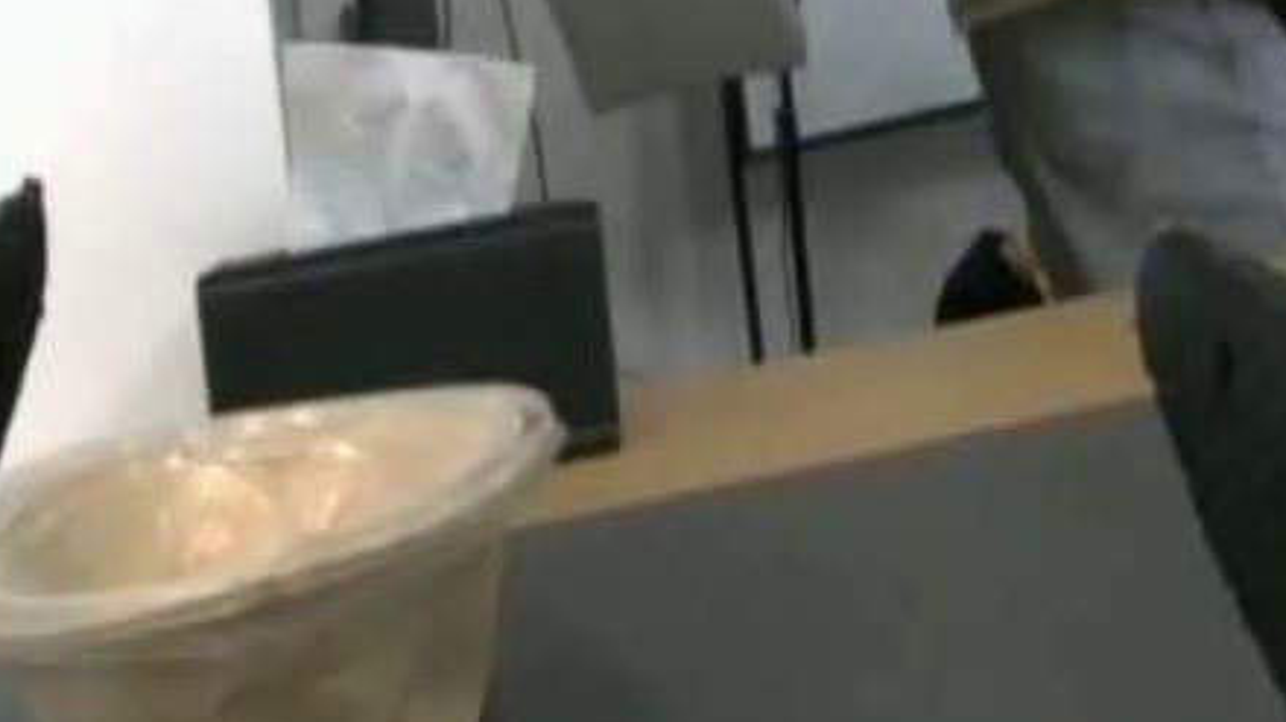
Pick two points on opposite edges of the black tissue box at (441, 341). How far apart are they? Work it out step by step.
Physical span ≈ 19.2 cm
Endpoints: (205, 366), (609, 324)
Apparent span = √((609 - 205)² + (366 - 324)²) = 406 px
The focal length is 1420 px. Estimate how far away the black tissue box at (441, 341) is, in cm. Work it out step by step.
Depth = focal length × physical span / apparent span = 1420 × 19.2 / 406 = 67.2 cm
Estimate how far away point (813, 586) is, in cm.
44.0
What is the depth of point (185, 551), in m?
0.401
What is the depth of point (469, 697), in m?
0.314
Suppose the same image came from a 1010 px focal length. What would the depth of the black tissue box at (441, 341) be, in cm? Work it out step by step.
Depth = focal length × physical span / apparent span = 1010 × 19.2 / 406 = 47.8 cm
